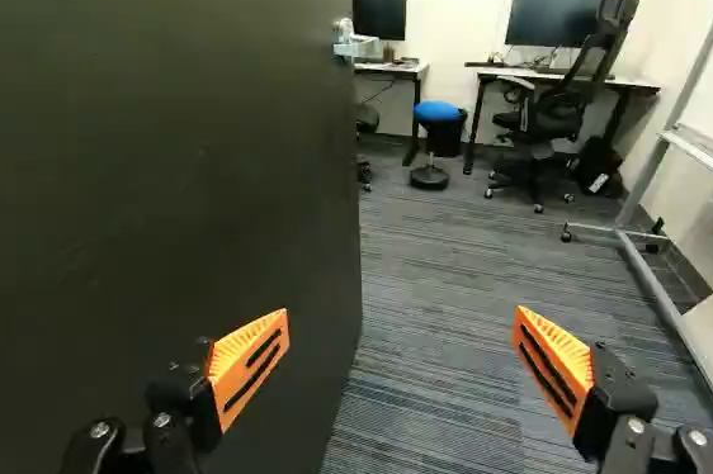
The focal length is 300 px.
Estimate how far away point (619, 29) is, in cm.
159.1
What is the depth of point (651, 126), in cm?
211.8
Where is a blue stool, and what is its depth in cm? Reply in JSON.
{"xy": [442, 119], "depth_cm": 206.2}
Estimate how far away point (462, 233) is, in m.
1.90
